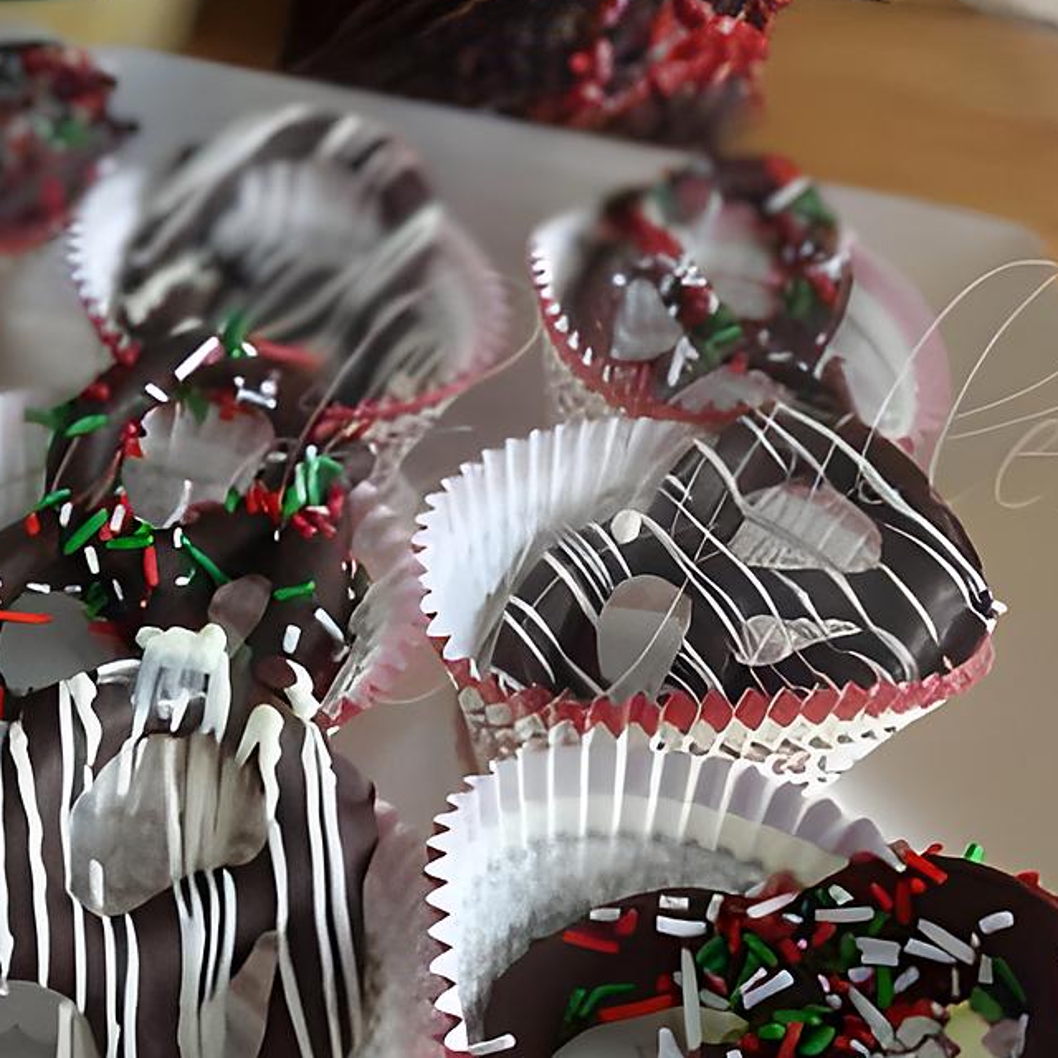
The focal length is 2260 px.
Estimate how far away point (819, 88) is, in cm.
20.9
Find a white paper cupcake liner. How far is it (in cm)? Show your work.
Position in the image: (574, 498)
Edge pixels: (427, 501), (867, 751)
Span in pixels = √((867 - 427)² + (751 - 501)²) = 506 px
Real span ≈ 5.8 cm
Distance from the camera = focal length × real span / span in pixels = 2260 × 5.8 / 506 = 25.9 cm
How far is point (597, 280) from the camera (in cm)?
26.3
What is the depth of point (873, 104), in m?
0.210
